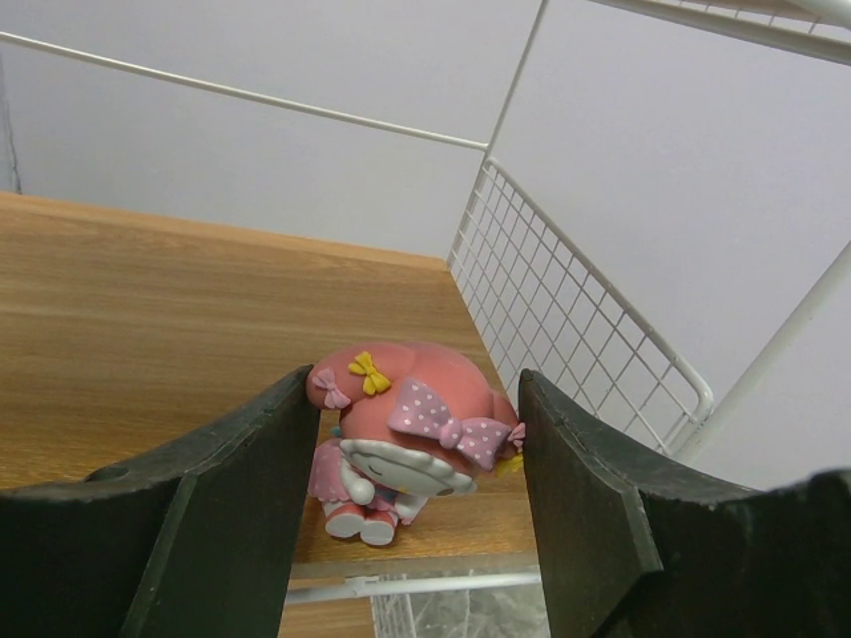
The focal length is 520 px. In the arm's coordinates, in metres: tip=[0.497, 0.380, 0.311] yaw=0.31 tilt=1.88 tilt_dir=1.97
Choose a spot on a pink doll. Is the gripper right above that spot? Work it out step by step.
Pink doll: at (399, 383)
Going straight down, the gripper lands at: (384, 477)
Offset right in the picture ≈ -0.007 m (measured parallel to the ground, though from here the point appears right of the landing spot)
Offset up in the picture ≈ -0.018 m (measured parallel to the ground, though from here the point appears above the landing spot)
Picture right, in the arm's axes = (cos(yaw), sin(yaw)) = (cos(0.31), sin(0.31)) = (0.952, 0.305)
Picture up, in the arm's axes = (-sin(yaw), cos(yaw)) = (-0.305, 0.952)
Move = offset right * picture right + offset up * picture up = -0.007 * (0.952, 0.305) + (-0.018) * (-0.305, 0.952) = (-0.001, -0.019) m
Goal = tip + move = (0.497, 0.380) + (-0.001, -0.019) = (0.496, 0.361) m
Length of the move = sqrt((-0.001)^2 + (-0.019)^2) = 0.019 m
Lined up (within 0.02 m)? 0.019 < 0.02, so yes
